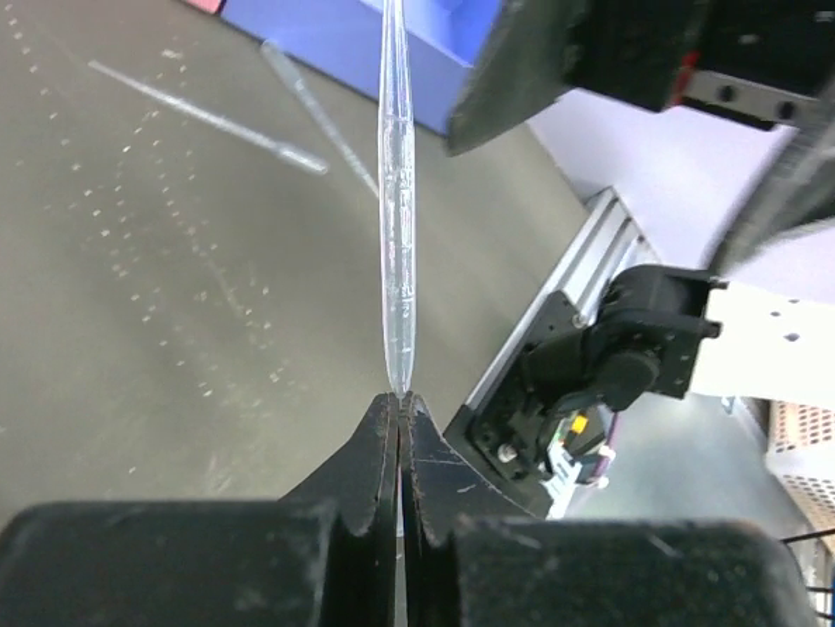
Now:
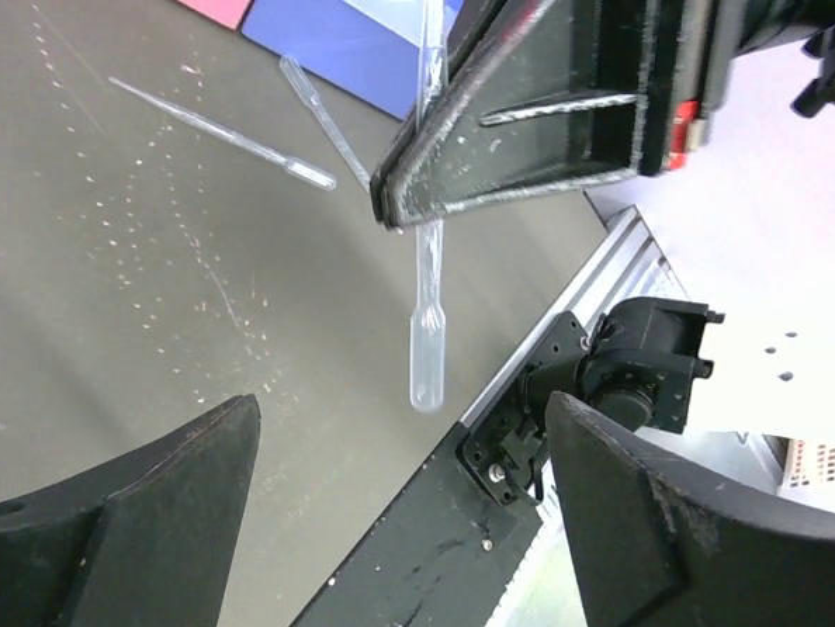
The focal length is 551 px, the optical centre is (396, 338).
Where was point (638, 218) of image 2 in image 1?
[616, 199]
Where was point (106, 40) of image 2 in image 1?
[82, 23]
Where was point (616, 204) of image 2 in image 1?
[593, 186]
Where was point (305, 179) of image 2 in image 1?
[296, 163]
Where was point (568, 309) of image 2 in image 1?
[559, 289]
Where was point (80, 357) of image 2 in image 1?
[80, 353]
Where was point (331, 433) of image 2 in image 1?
[341, 421]
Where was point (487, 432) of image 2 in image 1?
[493, 412]
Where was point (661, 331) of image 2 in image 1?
[667, 295]
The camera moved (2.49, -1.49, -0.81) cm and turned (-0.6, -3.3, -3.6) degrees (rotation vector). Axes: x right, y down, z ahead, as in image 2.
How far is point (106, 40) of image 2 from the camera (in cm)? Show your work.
Same point in image 1: (82, 23)
Lens distortion: small
With the camera's turn undone = (82, 23) rotated by (0.6, 3.3, 3.6) degrees = (141, 7)
Disparity in x = 141 - 106 = 35 px
Pixels from centre = 141 - 396 = -255 px
Depth = (focal length * move right - pixels from centre * move ahead) / disparity = (551 * 2.49 - (-255) * (-0.81)) / 35 = (1371.99 - 206.55) / 35 = 1165.44 / 35 = 33.3 cm
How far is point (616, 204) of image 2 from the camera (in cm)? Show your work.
Same point in image 1: (593, 186)
Lens distortion: small
With the camera's turn undone = (593, 186) rotated by (0.6, 3.3, 3.6) degrees = (640, 190)
Disparity in x = 640 - 616 = 24 px
Pixels from centre = 640 - 396 = 244 px
Depth = (focal length * move right - pixels from centre * move ahead) / disparity = (551 * 2.49 - 244 * (-0.81)) / 24 = (1371.99 - (-197.64)) / 24 = 1569.63 / 24 = 65.4 cm
